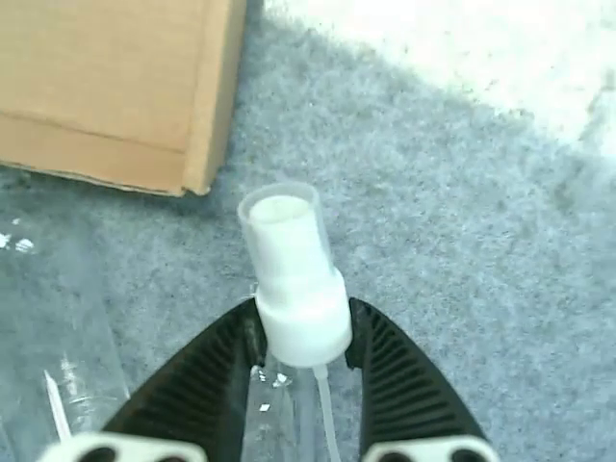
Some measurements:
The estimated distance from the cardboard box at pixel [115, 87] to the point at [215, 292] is 8.0 centimeters.
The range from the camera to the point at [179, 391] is 8.8 centimeters.
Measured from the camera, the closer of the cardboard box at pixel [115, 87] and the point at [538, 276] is the cardboard box at pixel [115, 87].
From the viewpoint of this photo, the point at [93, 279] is 16.7 centimeters away.
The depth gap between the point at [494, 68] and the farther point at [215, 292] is 2.7 centimeters.
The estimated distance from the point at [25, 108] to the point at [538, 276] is 19.2 centimeters.
